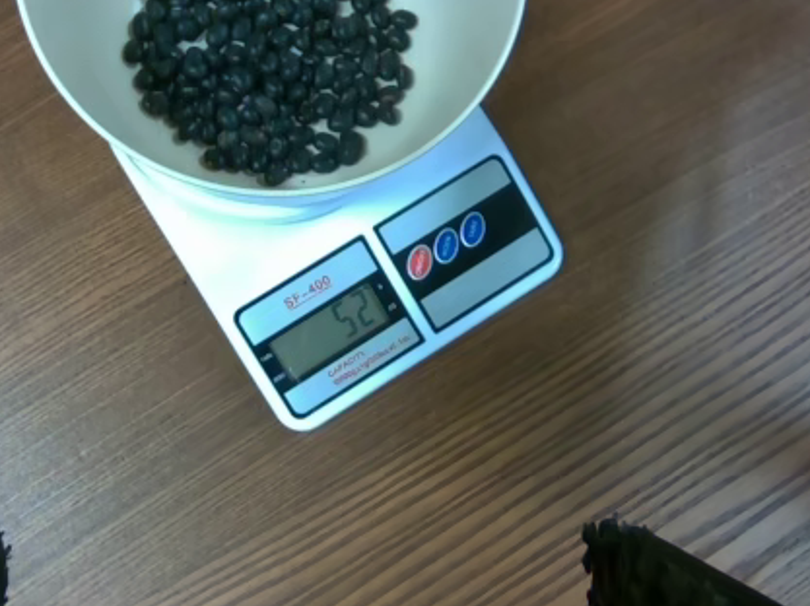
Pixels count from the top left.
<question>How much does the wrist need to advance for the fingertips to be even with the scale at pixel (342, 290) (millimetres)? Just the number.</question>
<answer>187</answer>
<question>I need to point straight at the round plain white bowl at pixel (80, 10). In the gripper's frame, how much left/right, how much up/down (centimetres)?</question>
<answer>left: 8.6, then up: 7.6</answer>
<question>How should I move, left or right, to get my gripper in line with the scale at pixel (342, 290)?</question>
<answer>right</answer>
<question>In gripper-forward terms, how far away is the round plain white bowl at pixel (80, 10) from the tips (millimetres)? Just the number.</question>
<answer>191</answer>
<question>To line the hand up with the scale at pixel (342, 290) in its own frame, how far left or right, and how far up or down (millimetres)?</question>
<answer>right: 14, then down: 35</answer>
